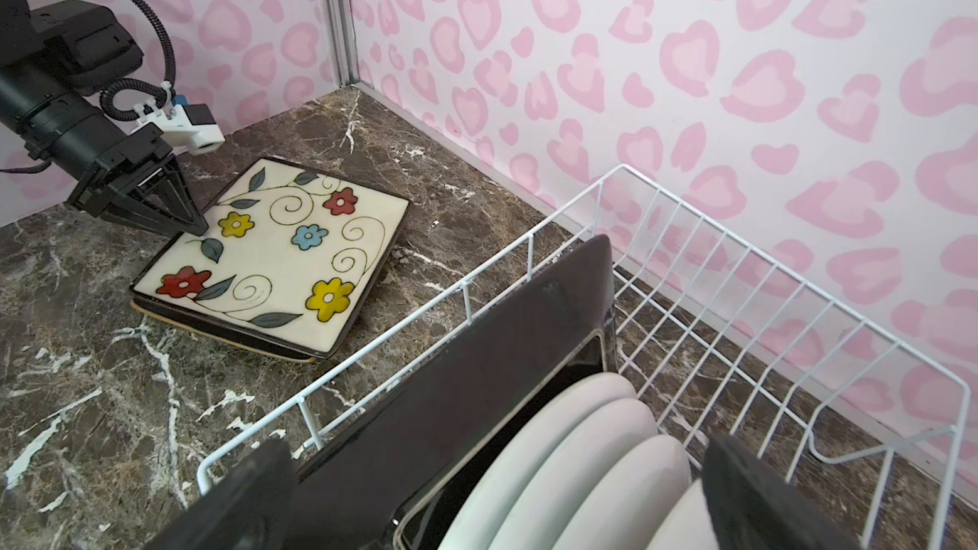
Compared with the fingertips, the dark-backed square plate at 485,351 sits off to the side by 0.6 centimeters to the left.
For the fingertips to be even with the dark-backed square plate at 485,351, the arm must advance 8.9 centimeters.
